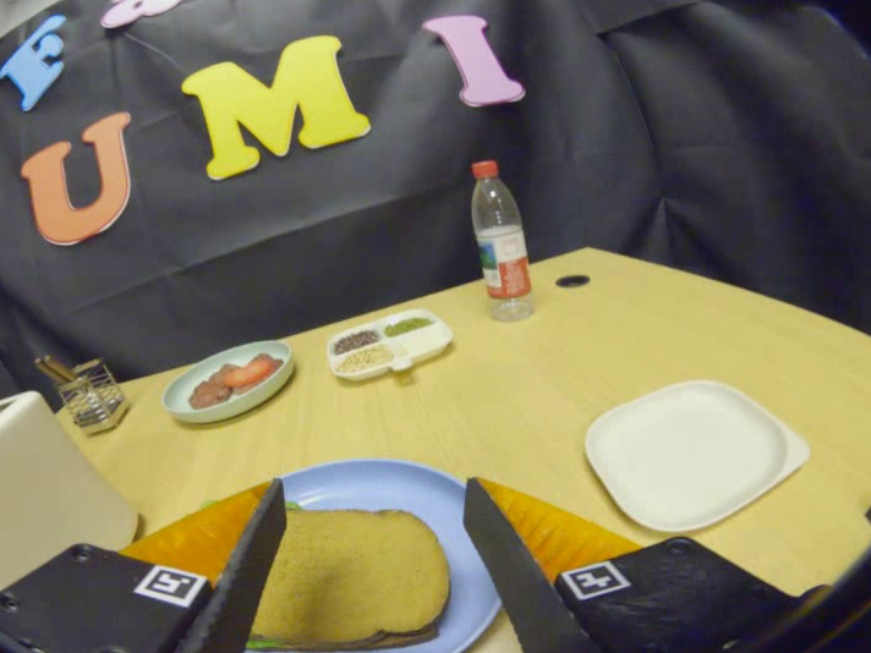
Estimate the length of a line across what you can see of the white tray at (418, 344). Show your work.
Actual size: about 17.0 cm
Edge pixels: (329, 362), (447, 327)
Size in pixels = sqrt((447 - 329)^2 + (362 - 327)^2) = 123 px
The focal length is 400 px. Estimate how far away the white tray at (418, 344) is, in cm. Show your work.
Distance from the camera = focal length * actual size / size in pixels = 400 * 17.0 / 123 = 55.3 cm
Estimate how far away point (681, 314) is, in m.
0.404
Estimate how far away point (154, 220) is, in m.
0.712
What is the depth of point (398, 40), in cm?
69.0
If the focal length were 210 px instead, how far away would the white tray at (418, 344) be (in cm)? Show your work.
Distance from the camera = focal length * actual size / size in pixels = 210 * 17.0 / 123 = 29.0 cm
